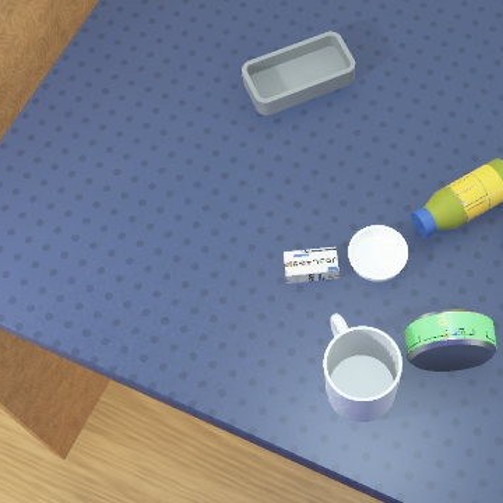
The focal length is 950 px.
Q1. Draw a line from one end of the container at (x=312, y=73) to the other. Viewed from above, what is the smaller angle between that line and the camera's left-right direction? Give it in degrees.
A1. 22

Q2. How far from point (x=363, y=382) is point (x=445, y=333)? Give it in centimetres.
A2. 10.9

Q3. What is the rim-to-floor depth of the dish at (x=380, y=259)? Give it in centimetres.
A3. 1.3

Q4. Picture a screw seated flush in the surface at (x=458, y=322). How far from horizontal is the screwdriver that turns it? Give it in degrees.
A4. 84

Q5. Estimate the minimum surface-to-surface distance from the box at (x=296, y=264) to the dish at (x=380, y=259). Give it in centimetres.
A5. 1.2

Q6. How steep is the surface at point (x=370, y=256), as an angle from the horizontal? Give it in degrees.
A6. 0

